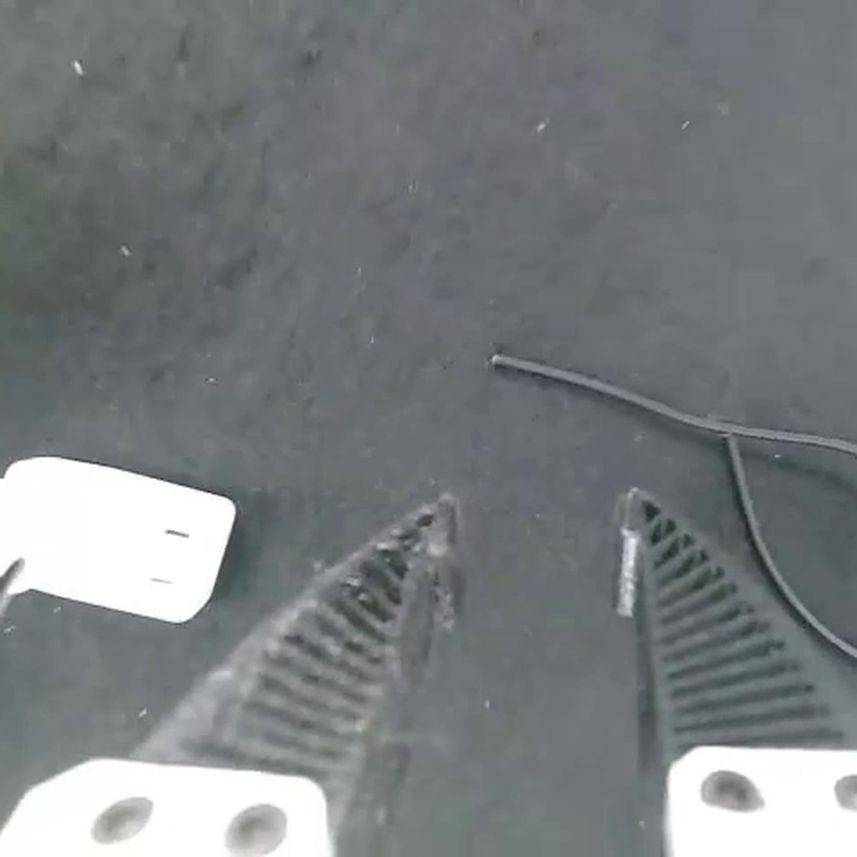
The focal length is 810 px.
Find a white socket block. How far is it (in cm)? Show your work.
Location: (100, 538)
Edge pixels: (84, 600), (111, 469)
Apparent size = √((111 − 84)² + (600 − 469)²) = 134 px
Actual size ≈ 3.3 cm
Distance from the camera = focal length × actual size / apparent size = 810 × 3.3 / 134 = 19.9 cm
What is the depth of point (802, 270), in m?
0.249
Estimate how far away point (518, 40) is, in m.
0.227
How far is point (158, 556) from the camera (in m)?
0.200
